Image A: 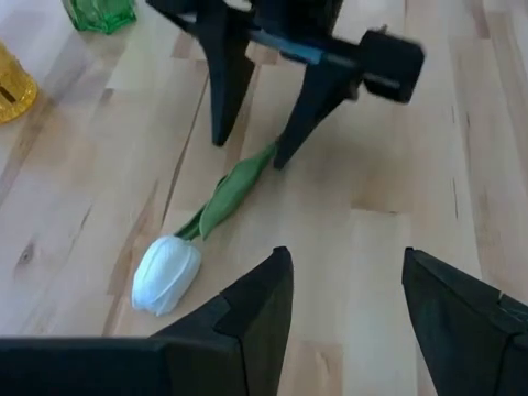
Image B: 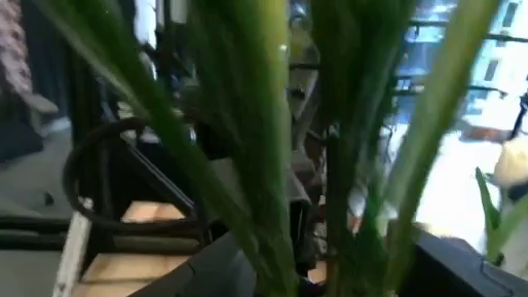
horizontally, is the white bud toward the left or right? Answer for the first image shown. Left
